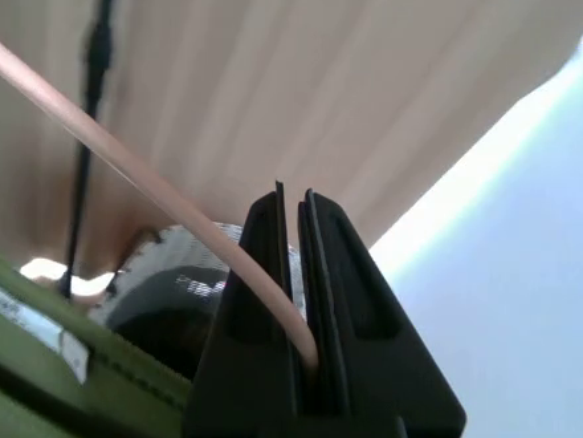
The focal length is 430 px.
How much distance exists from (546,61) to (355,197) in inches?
18.13

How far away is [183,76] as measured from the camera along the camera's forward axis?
0.753m

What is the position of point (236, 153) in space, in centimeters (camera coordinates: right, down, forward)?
(-11.6, -13.8, 90.4)

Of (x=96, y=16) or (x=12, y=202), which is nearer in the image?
(x=96, y=16)

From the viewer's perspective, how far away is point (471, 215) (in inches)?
38.56

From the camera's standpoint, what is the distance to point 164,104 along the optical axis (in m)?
0.791

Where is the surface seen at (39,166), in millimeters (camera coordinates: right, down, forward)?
(-487, -101, 800)

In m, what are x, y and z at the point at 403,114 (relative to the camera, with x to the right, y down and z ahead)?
(0.223, -0.207, 0.877)

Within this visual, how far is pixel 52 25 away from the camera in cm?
60.9

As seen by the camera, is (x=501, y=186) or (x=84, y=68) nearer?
(x=84, y=68)

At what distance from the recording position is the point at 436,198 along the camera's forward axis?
3.424 ft

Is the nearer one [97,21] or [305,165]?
[97,21]

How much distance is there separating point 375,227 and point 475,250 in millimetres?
266

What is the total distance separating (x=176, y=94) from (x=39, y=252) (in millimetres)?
562

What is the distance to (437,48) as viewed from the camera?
2.530ft

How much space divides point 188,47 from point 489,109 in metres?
0.596

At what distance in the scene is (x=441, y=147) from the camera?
0.960 meters

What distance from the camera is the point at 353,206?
1093 mm

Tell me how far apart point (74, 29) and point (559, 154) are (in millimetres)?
871

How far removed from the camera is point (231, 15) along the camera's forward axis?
2.259ft

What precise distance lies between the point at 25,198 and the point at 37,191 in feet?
0.113
